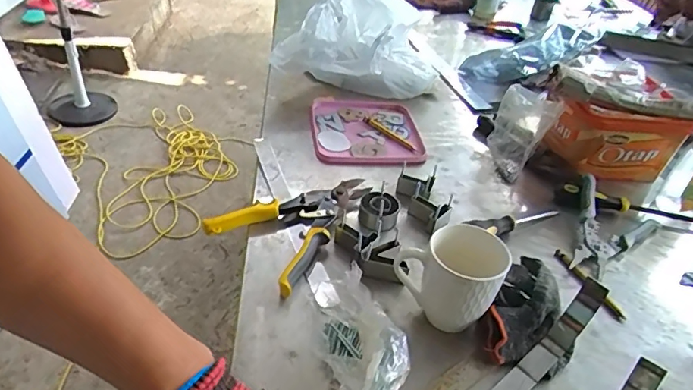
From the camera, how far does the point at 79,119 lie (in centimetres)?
229.0

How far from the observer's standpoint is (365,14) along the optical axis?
3.471 ft

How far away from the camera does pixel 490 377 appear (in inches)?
20.77

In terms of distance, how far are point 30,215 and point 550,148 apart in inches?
31.70

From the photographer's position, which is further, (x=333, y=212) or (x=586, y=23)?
(x=586, y=23)

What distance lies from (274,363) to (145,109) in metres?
2.099

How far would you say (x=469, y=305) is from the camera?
0.511 meters

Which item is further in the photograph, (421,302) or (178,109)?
(178,109)

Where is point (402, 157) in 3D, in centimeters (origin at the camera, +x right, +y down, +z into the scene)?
(9.4, -6.3, 83.5)

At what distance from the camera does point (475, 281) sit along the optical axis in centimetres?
49.6

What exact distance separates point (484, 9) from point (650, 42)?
576 millimetres

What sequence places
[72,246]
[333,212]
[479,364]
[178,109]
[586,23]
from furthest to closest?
[178,109], [586,23], [333,212], [479,364], [72,246]

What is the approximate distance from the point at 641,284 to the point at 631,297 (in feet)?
0.147

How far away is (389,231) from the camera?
699 mm

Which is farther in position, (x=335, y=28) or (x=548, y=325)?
(x=335, y=28)

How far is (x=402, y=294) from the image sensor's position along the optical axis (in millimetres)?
609

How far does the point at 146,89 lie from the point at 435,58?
5.889 ft

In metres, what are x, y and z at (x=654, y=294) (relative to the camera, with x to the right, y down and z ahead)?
(0.409, 0.132, 0.663)

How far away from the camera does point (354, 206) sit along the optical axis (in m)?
0.719

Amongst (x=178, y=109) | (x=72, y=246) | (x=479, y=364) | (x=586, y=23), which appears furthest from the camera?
(x=178, y=109)

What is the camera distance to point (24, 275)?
33.4 cm

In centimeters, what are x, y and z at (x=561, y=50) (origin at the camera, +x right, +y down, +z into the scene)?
(53.3, -35.8, 123.9)

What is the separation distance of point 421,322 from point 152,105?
2.151 meters
